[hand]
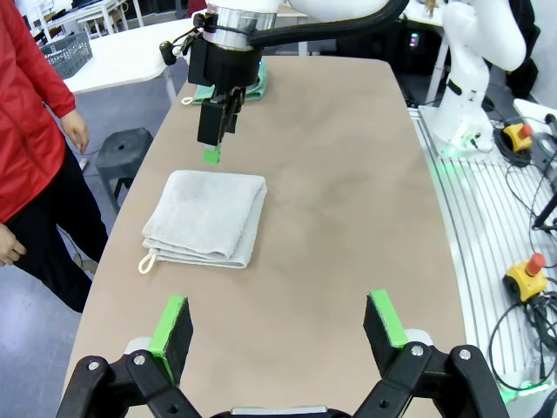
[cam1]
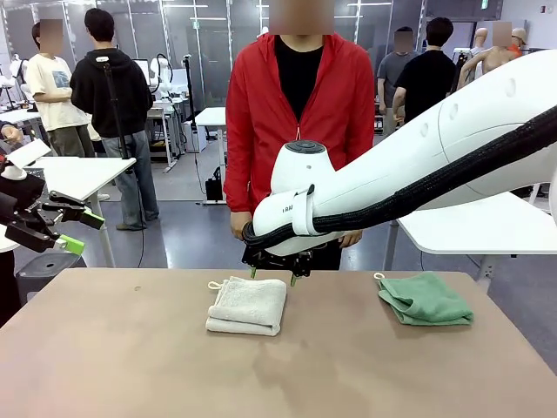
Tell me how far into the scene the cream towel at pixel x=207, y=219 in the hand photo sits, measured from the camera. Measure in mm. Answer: 532
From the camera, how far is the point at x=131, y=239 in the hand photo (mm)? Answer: 522
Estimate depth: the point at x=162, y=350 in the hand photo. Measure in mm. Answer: 95
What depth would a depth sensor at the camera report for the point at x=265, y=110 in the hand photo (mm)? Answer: 718
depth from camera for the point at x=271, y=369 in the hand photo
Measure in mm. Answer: 385
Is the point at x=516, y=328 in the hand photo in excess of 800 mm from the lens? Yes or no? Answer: no
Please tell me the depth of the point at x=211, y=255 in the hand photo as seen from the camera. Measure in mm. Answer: 491
